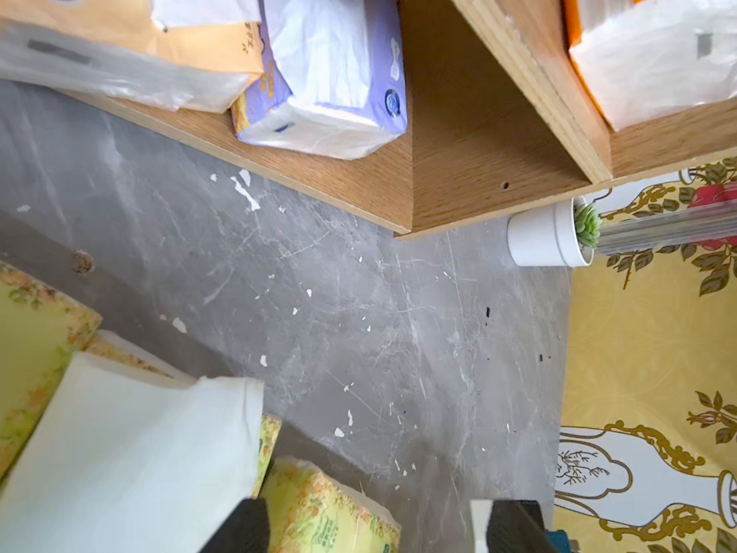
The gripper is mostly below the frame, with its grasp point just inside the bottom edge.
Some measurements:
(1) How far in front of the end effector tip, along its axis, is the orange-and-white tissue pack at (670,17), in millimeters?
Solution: 132 mm
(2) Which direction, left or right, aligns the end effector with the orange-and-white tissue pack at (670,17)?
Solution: right
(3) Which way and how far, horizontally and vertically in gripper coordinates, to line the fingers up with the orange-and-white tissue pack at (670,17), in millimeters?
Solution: right: 123 mm / up: 111 mm
